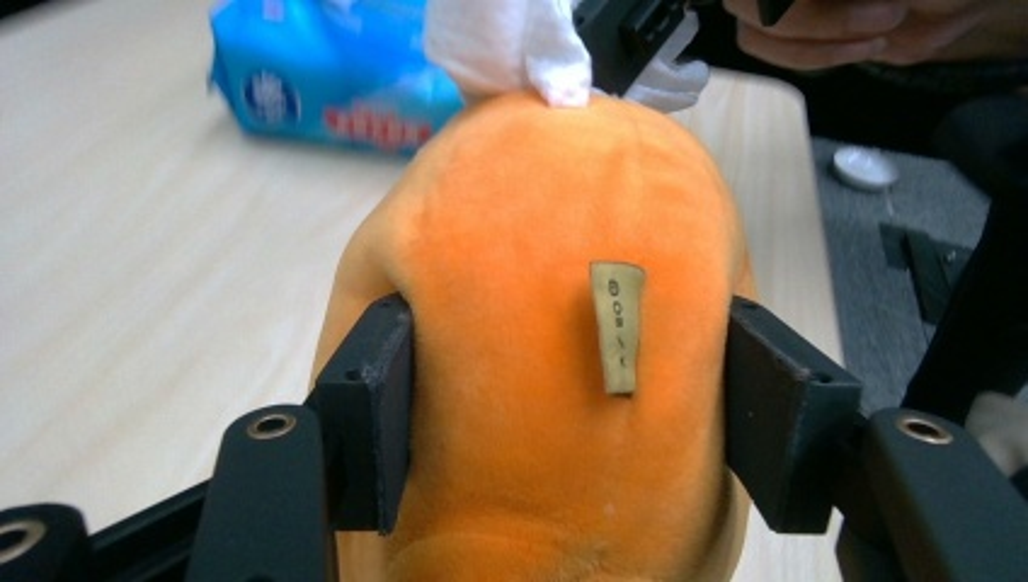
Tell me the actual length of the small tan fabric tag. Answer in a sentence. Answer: A ruler laid along the small tan fabric tag would read about 1.9 centimetres.
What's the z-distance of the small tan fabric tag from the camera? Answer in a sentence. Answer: The camera is separated from the small tan fabric tag by 7.7 centimetres.
